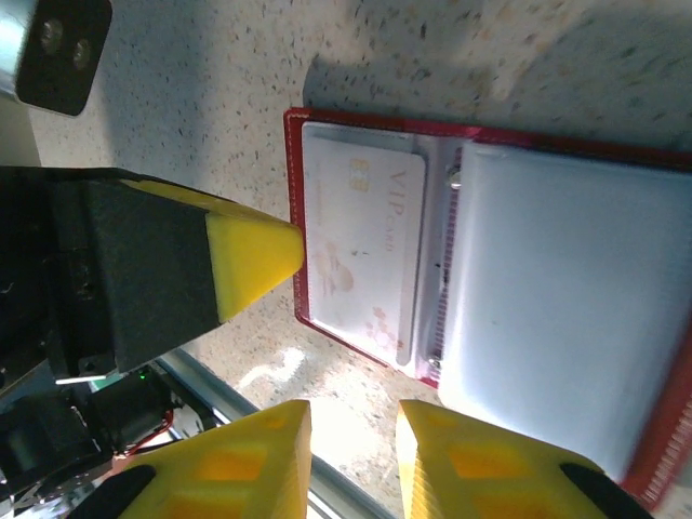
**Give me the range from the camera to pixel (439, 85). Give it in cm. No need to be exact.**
13 cm

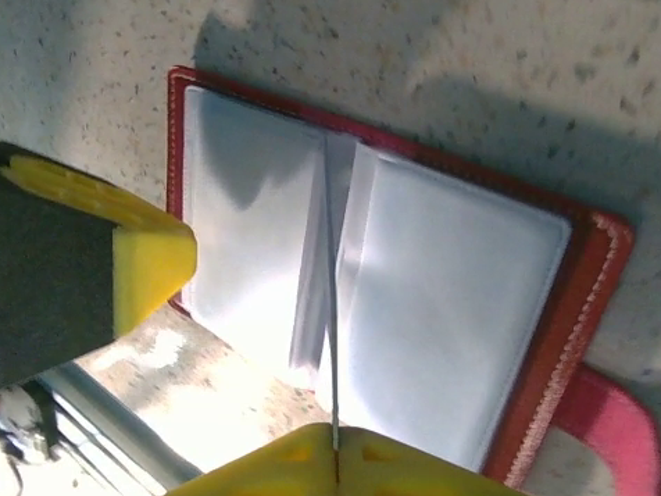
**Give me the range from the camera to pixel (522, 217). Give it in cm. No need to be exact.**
13 cm

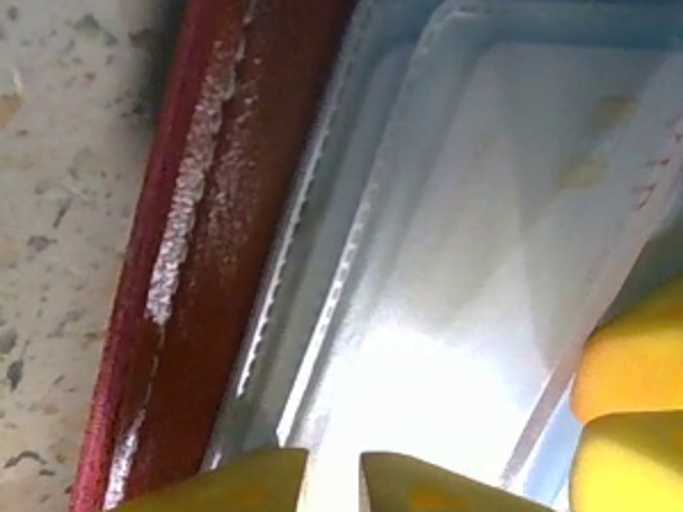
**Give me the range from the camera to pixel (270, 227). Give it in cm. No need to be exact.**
7 cm

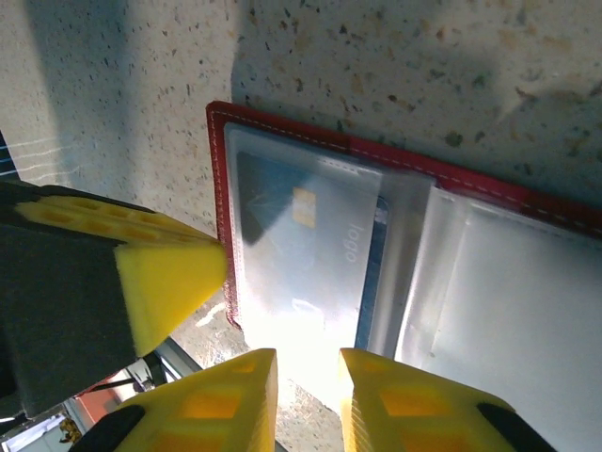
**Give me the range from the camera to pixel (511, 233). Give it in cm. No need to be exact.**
8 cm

